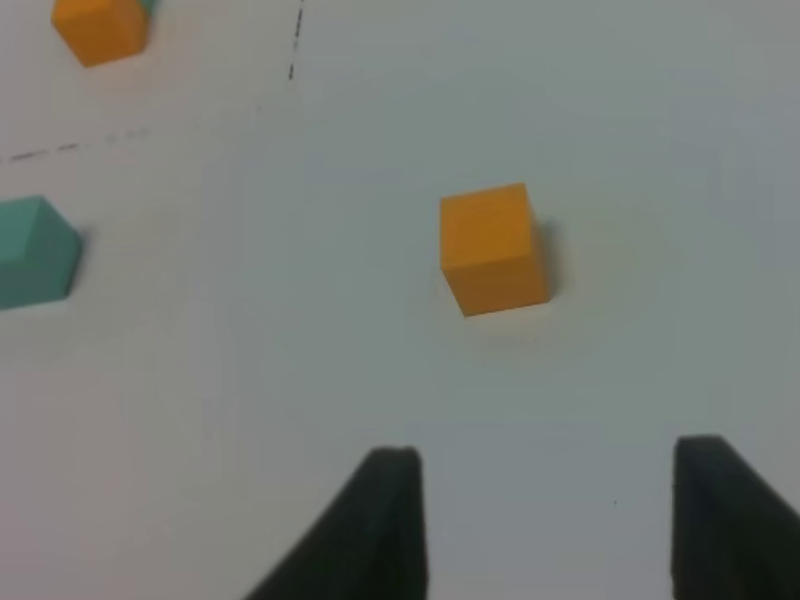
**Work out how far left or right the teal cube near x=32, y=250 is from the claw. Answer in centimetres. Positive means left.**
24.1

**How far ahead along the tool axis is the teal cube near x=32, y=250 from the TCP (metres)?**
0.351

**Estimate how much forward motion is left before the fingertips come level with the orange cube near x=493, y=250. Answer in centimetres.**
28.0

